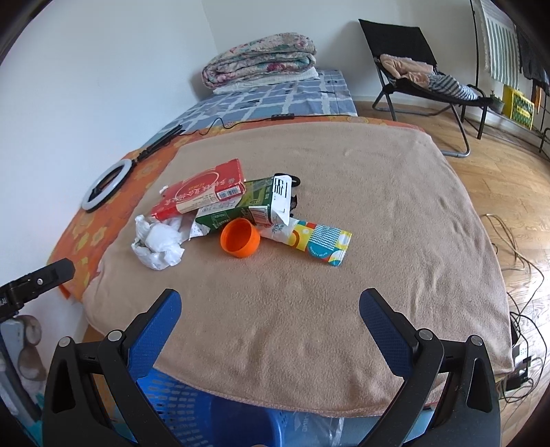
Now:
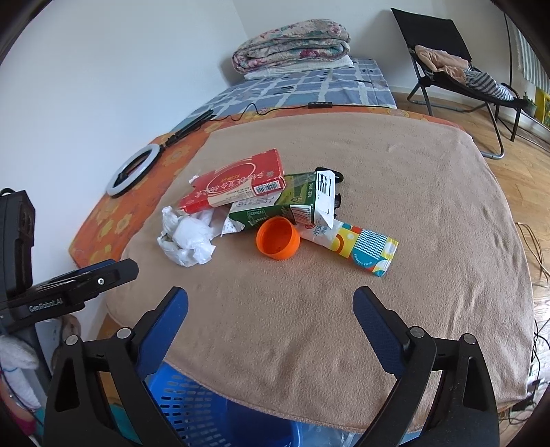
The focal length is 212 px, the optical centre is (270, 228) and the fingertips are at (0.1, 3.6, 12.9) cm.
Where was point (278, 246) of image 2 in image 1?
[240, 244]
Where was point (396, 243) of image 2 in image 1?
[350, 234]
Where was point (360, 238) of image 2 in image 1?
[315, 232]
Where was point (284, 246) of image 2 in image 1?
[245, 243]
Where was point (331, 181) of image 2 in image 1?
[288, 184]
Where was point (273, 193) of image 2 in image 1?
[234, 198]
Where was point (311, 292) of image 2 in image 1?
[272, 284]
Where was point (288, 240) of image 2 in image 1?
[248, 238]
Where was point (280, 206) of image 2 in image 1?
[240, 208]
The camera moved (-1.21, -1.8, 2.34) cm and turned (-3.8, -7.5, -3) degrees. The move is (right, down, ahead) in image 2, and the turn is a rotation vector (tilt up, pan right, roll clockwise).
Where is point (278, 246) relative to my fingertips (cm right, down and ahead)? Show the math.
In image 1: (240, 244)
Lens distortion: small
Without the rotation = (240, 244) rotated by (3.8, 7.5, 3) degrees = (268, 229)
Disparity in y = 229 - 246 = -17 px
Pixels from centre = 229 - 228 = 1 px
Depth = (focal length * move down - pixels from centre * move ahead) / disparity = (212 * (-1.8) - 1 * 2.34) / (-17) = (-381.6 - 2.34) / (-17) = -383.94 / (-17) = 22.6 cm
Right of the camera = (x - centre x) * depth / focal length = (278 - 270) * 22.6 / 212 = 0.9 cm
Down from the camera = (y - centre y) * depth / focal length = (246 - 228) * 22.6 / 212 = 1.9 cm
Offset = (right, down, depth) - fingertips = (0.9, 1.9, 22.6) - (0.1, 3.6, 12.9) = (0.8, -1.7, 9.7) cm
If I closed now, would that point be between the fingertips? no
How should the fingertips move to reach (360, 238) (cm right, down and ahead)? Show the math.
In image 1: (315, 232)
Lens distortion: small
Without the rotation = (315, 232) rotated by (3.8, 7.5, 3) degrees = (345, 221)
Disparity in y = 221 - 238 = -17 px
Pixels from centre = 221 - 228 = -7 px
Depth = (focal length * move down - pixels from centre * move ahead) / disparity = (212 * (-1.8) - (-7) * 2.34) / (-17) = (-381.6 - (-16.38)) / (-17) = -365.22 / (-17) = 21.5 cm
Right of the camera ~ 9.8 cm
Down from the camera ~ 1.1 cm
Offset = (right, down, depth) - fingertips = (9.8, 1.1, 21.5) - (0.1, 3.6, 12.9) = (9.7, -2.5, 8.6) cm
If I closed now, would that point be between the fingertips? no
